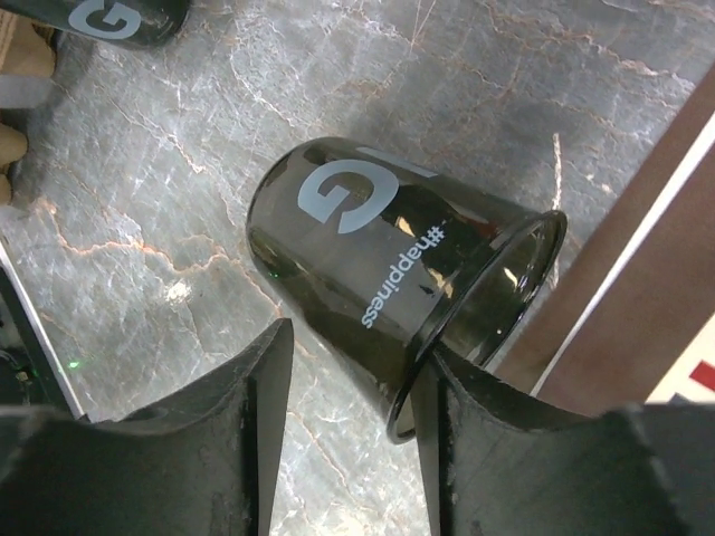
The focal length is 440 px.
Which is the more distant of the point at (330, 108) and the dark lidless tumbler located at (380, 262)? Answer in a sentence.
When the point at (330, 108) and the dark lidless tumbler located at (380, 262) are compared by camera distance, the farther is the point at (330, 108).
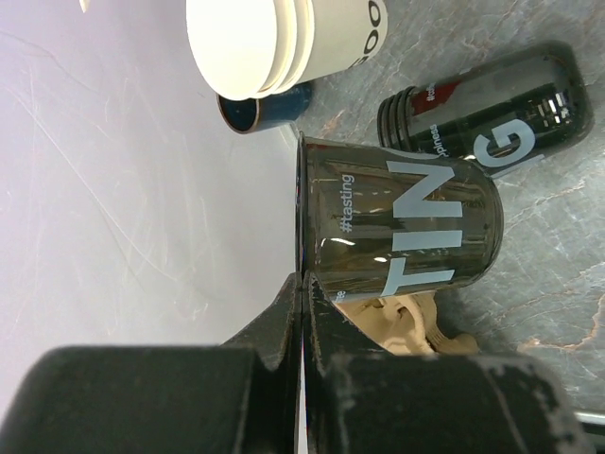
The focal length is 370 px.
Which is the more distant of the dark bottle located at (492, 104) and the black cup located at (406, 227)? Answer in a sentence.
When the dark bottle located at (492, 104) and the black cup located at (406, 227) are compared by camera distance, the farther is the dark bottle.
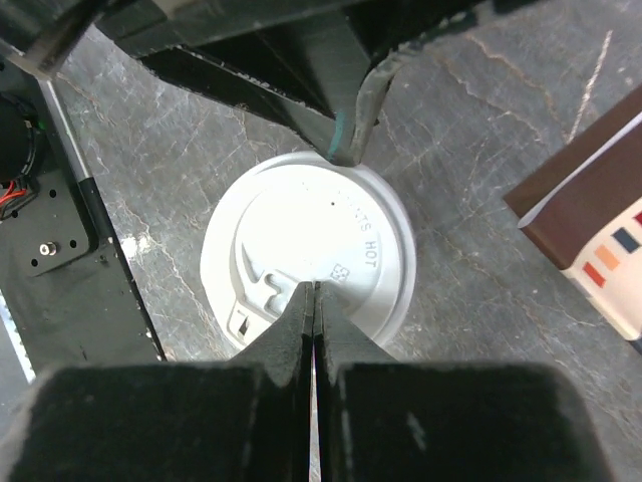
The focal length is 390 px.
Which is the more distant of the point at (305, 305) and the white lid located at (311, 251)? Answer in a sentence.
When the point at (305, 305) and the white lid located at (311, 251) are compared by camera distance, the farther is the white lid located at (311, 251).
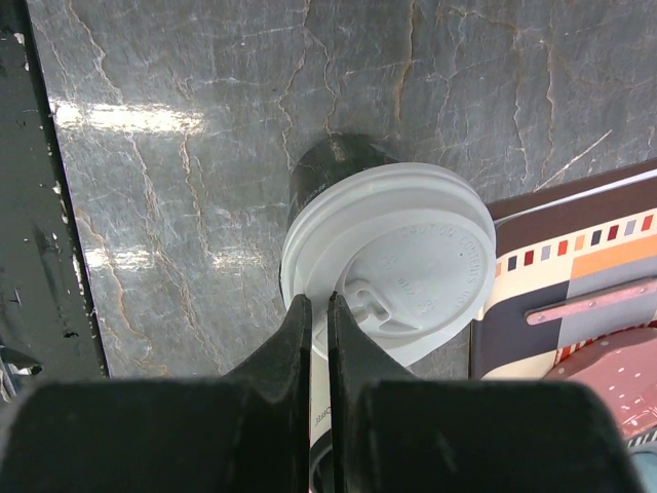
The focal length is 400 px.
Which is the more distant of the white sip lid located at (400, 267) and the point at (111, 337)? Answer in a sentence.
When the white sip lid located at (400, 267) and the point at (111, 337) are compared by camera distance, the farther is the point at (111, 337).
